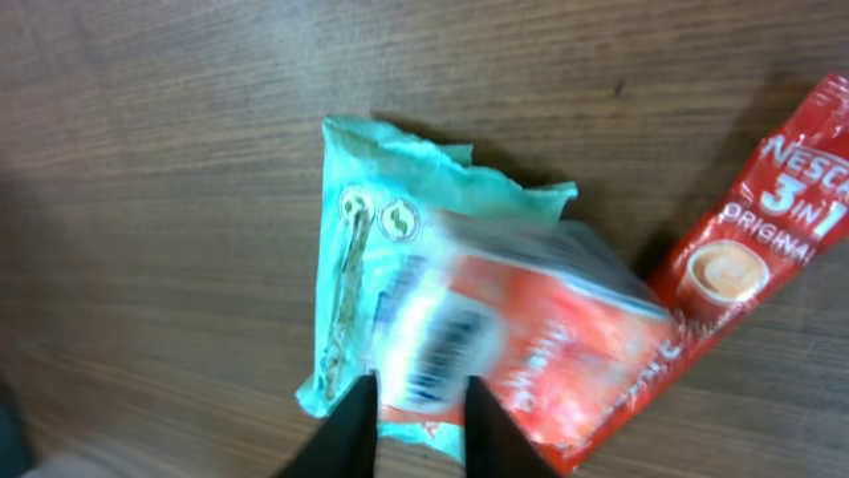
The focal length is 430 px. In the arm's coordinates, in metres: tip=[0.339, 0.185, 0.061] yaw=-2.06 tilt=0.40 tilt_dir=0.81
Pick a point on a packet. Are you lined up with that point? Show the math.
Packet: pixel (776, 221)
Where the gripper would land: (443, 357)
Error right in the picture ≈ 0.072 m
Error up in the picture ≈ 0.034 m
Picture right, in the arm's axes = (cos(yaw), sin(yaw)) = (cos(-2.06), sin(-2.06)) = (-0.470, -0.883)
Picture up, in the arm's axes = (-sin(yaw), cos(yaw)) = (0.883, -0.470)
Move = error right × picture right + error up × picture up = 0.072 × (-0.470, -0.883) + 0.034 × (0.883, -0.470) = (-0.004, -0.080) m
Target = tip + move = (0.339, 0.185) + (-0.004, -0.080) = (0.335, 0.105) m
Length of the move = √((-0.004)² + (-0.080)²) = 0.080 m
Lined up (within 0.02 m)? 0.080 ≥ 0.02, so no
